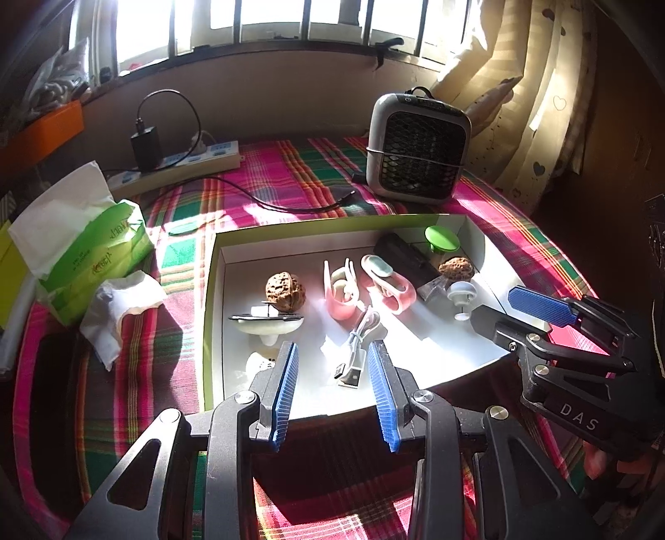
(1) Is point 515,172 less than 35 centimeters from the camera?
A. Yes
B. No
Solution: B. No
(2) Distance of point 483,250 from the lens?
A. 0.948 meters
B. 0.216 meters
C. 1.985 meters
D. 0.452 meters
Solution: B. 0.216 meters
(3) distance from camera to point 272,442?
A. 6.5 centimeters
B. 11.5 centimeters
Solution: A. 6.5 centimeters
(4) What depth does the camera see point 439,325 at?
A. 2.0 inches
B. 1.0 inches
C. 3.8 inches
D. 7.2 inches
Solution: D. 7.2 inches
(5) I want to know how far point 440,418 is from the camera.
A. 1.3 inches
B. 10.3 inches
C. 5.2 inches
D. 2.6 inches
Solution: D. 2.6 inches
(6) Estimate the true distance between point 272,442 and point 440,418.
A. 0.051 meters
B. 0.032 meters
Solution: A. 0.051 meters
